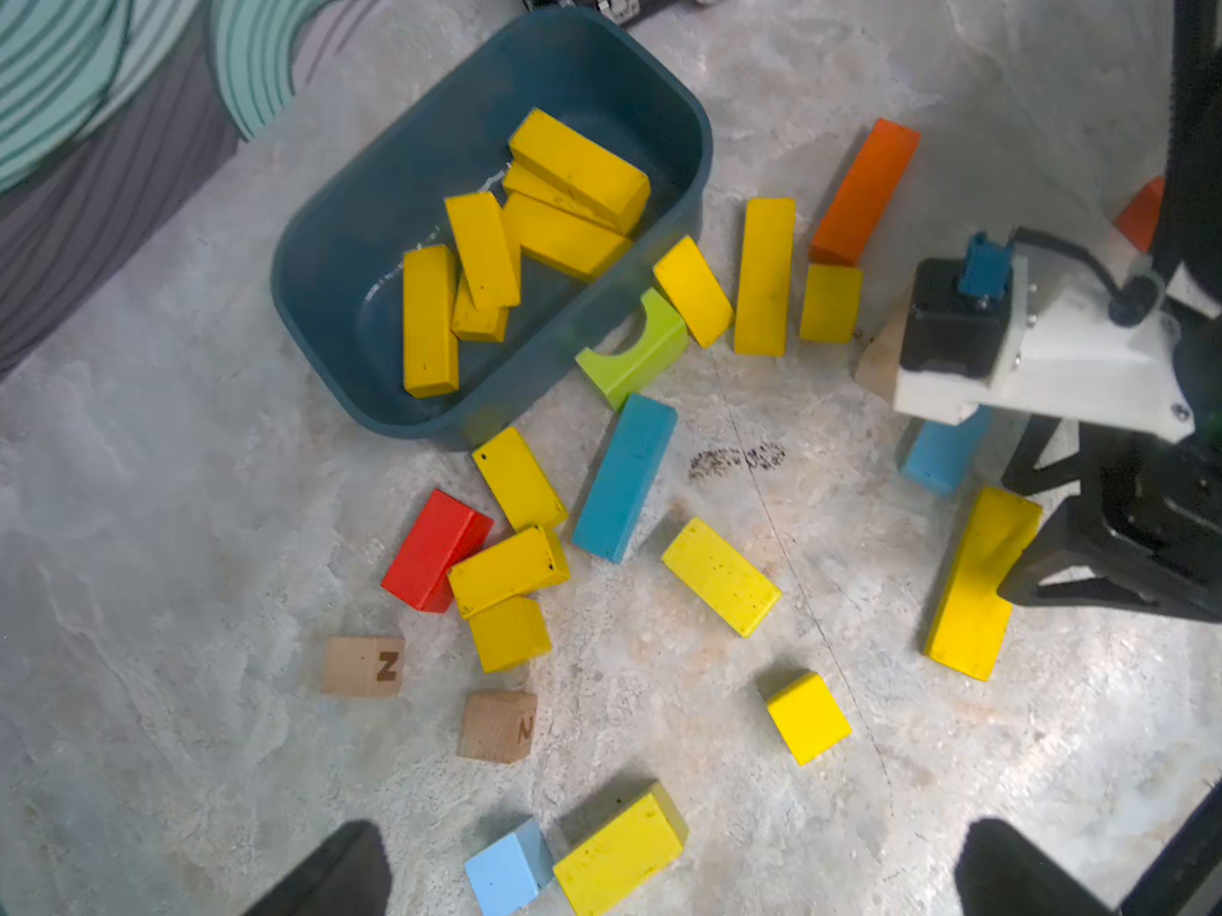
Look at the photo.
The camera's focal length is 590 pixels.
The light blue cube or the lime-green arch: which one is nearer the camera? Reply in plain English.

Out of the light blue cube and the lime-green arch, closest to the camera is the light blue cube.

Please compare the yellow cuboid and the orange bar and say which is nearer to the camera. Reply in plain English.

Comparing how far the yellow cuboid and the orange bar are from the camera, the nearer is the yellow cuboid.

The yellow cuboid — how long is it? In centimeters, please. Reply in plain English.

The object referred to as the yellow cuboid is roughly 6.3 cm long.

Find the real distance, not the image one, between the dark teal bin at column 313, row 271 and the yellow cuboid at column 618, row 851. In centimeters, please. Reply in plain English.

The vector from the dark teal bin to the yellow cuboid has a length of 34.2 cm.

